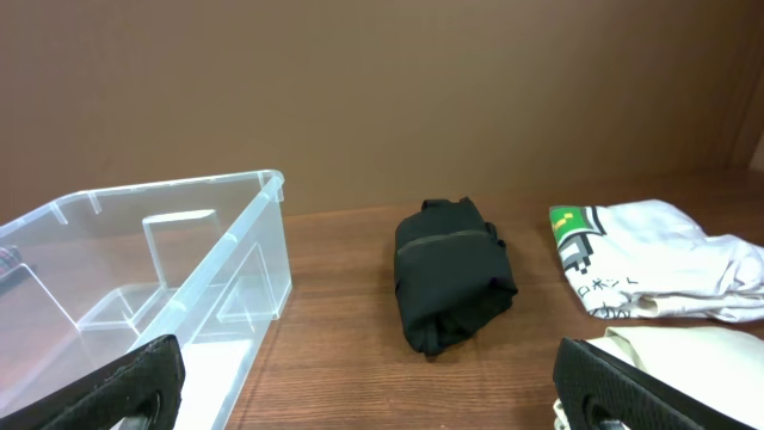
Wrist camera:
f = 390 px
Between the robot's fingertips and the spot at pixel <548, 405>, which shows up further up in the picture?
the robot's fingertips

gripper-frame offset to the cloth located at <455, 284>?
6.2 centimeters right; 11.5 centimeters down; 19.6 centimeters forward

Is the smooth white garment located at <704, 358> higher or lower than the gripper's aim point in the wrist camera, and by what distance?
10.0 centimeters down

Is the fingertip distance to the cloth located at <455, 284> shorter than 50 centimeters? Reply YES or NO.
YES

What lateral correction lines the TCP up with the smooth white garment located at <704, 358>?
19.1 centimeters right

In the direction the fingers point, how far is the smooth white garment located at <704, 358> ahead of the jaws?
9.9 centimeters

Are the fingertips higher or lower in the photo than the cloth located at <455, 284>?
lower

